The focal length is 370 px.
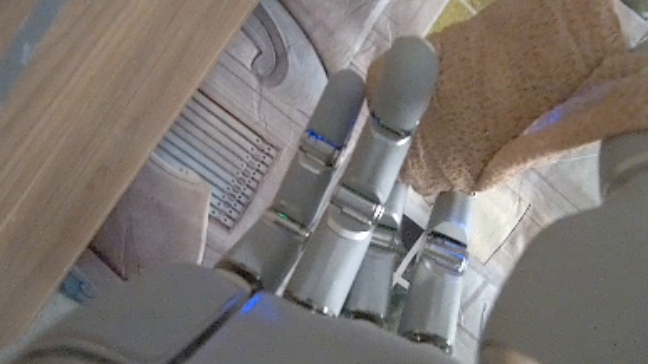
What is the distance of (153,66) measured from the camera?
42.3cm

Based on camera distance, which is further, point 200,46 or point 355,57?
point 355,57

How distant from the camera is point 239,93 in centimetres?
56.2

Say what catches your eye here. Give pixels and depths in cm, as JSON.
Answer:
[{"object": "rolled wrap", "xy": [514, 69], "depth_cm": 10.2}]

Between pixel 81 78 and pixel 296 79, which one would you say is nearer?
pixel 81 78

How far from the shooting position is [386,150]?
109 mm

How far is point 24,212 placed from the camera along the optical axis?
40.0 centimetres

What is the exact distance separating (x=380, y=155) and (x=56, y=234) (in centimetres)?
48.3

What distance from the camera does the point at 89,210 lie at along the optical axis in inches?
19.89

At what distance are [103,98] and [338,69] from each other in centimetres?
28.1

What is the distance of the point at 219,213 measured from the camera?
58.1 centimetres

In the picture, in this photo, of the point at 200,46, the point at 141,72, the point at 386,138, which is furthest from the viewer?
the point at 200,46

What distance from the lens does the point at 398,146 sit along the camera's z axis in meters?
0.109

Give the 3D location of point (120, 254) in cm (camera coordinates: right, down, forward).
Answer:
(-27.7, 9.7, 56.6)

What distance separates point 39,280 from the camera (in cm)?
50.9

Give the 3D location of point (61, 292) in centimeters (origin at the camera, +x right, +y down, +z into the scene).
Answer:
(-36.5, 15.0, 58.5)

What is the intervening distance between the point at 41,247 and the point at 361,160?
0.479 meters

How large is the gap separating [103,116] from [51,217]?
12.1cm
